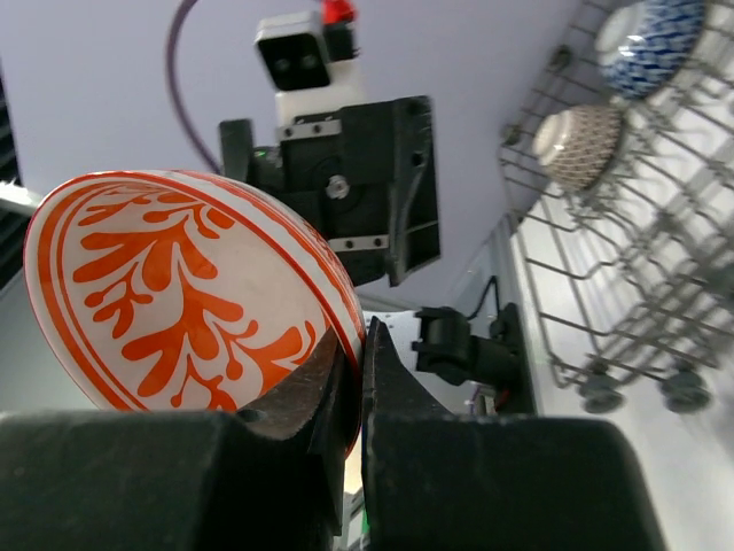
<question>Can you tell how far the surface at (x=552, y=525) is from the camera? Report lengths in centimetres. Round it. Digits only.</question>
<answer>3</answer>
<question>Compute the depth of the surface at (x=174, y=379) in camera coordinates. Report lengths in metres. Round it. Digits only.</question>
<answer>0.18</answer>
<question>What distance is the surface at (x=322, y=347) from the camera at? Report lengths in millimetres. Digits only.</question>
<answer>114</answer>
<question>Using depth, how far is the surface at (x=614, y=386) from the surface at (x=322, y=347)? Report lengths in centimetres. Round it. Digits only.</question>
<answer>30</answer>
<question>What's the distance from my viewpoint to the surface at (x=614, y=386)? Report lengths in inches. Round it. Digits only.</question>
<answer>13</answer>
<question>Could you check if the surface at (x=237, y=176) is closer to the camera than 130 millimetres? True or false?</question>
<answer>false</answer>
